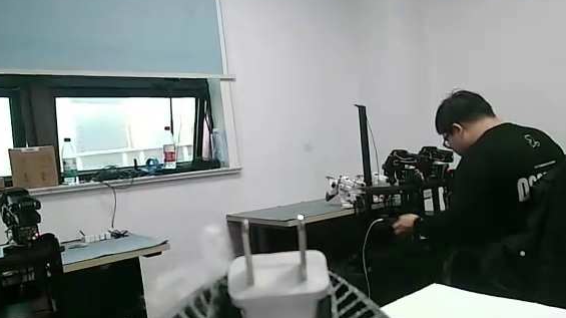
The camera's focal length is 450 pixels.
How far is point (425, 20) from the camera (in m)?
2.900
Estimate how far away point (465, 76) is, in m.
2.749
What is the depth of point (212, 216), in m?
2.606
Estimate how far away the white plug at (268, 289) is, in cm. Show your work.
Actual size ≈ 2.3 cm
Endpoints: (227, 277), (317, 303)
Size in the image = √((317 - 227)² + (303 - 277)²) = 94 px
Distance from the camera = focal length × actual size / size in the image = 450 × 2.3 / 94 = 11.0 cm
